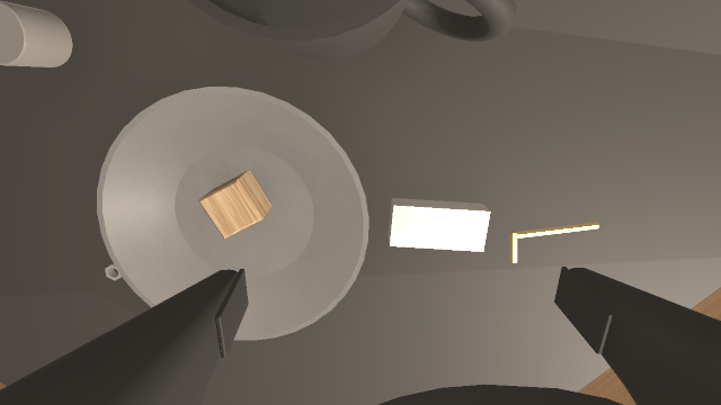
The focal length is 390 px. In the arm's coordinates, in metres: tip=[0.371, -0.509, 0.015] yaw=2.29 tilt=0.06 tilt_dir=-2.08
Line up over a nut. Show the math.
Nut: at (112, 272)
Going straight down, the gripper lands at: (384, 195)
Offset right in the picture ≈ -0.171 m
Offset up in the picture ≈ -0.052 m
Picture right, in the arm's axes = (cos(yaw), sin(yaw)) = (cos(2.29), sin(2.29)) = (-0.659, 0.752)
Picture up, in the arm's axes = (-sin(yaw), cos(yaw)) = (-0.752, -0.659)
Move = offset right * picture right + offset up * picture up = -0.171 * (-0.659, 0.752) + (-0.052) * (-0.752, -0.659) = (0.152, -0.094) m
Target = tip + move = (0.371, -0.509) + (0.152, -0.094) = (0.523, -0.603) m
Distance to move = sqrt(0.152^2 + (-0.094)^2) = 0.179 m
Already lined up (within 0.02 m)? 0.179 >= 0.02, so no
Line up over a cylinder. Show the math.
Cylinder: at (32, 37)
Going straight down, the gripper lands at: (384, 195)
Offset right in the picture ≈ -0.168 m
Offset up in the picture ≈ 0.083 m
Picture right, in the arm's axes = (cos(yaw), sin(yaw)) = (cos(2.29), sin(2.29)) = (-0.659, 0.752)
Picture up, in the arm's axes = (-sin(yaw), cos(yaw)) = (-0.752, -0.659)
Move = offset right * picture right + offset up * picture up = -0.168 * (-0.659, 0.752) + 0.083 * (-0.752, -0.659) = (0.048, -0.181) m
Target = tip + move = (0.371, -0.509) + (0.048, -0.181) = (0.419, -0.690) m
Distance to move = sqrt(0.048^2 + (-0.181)^2) = 0.187 m
Already lined up (within 0.02 m)? 0.187 >= 0.02, so no
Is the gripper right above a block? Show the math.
Block: at (438, 224)
Going straight down, the gripper lands at: (384, 195)
Offset right in the picture ≈ 0.031 m
Offset up in the picture ≈ -0.014 m
Picture right, in the arm's axes = (cos(yaw), sin(yaw)) = (cos(2.29), sin(2.29)) = (-0.659, 0.752)
Picture up, in the arm's axes = (-sin(yaw), cos(yaw)) = (-0.752, -0.659)
Move = offset right * picture right + offset up * picture up = 0.031 * (-0.659, 0.752) + (-0.014) * (-0.752, -0.659) = (-0.010, 0.033) m
Target = tip + move = (0.371, -0.509) + (-0.010, 0.033) = (0.361, -0.476) m
Distance to move = sqrt((-0.010)^2 + 0.033^2) = 0.034 m
Lined up (within 0.02 m)? 0.034 >= 0.02, so no
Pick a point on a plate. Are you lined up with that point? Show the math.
Plate: at (204, 156)
Going straight down, the gripper lands at: (384, 195)
Offset right in the picture ≈ -0.104 m
Offset up in the picture ≈ 0.023 m
Picture right, in the arm's axes = (cos(yaw), sin(yaw)) = (cos(2.29), sin(2.29)) = (-0.659, 0.752)
Picture up, in the arm's axes = (-sin(yaw), cos(yaw)) = (-0.752, -0.659)
Move = offset right * picture right + offset up * picture up = -0.104 * (-0.659, 0.752) + 0.023 * (-0.752, -0.659) = (0.051, -0.093) m
Target = tip + move = (0.371, -0.509) + (0.051, -0.093) = (0.422, -0.602) m
Distance to move = sqrt(0.051^2 + (-0.093)^2) = 0.106 m
Lined up (within 0.02 m)? 0.106 >= 0.02, so no
